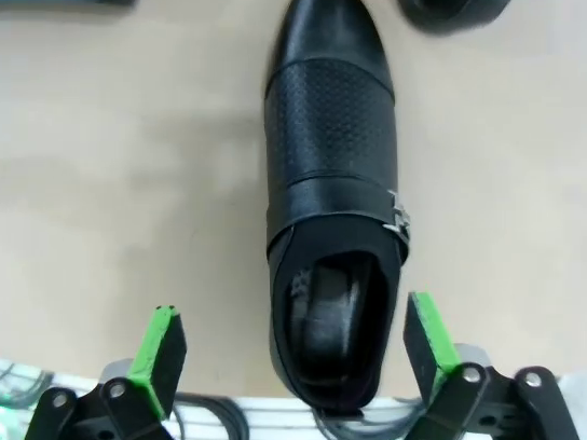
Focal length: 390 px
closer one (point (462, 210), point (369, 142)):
point (369, 142)
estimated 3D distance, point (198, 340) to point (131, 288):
6.4 cm
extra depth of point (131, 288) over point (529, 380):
18.4 cm
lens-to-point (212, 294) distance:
27.6 cm
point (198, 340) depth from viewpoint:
28.2 cm
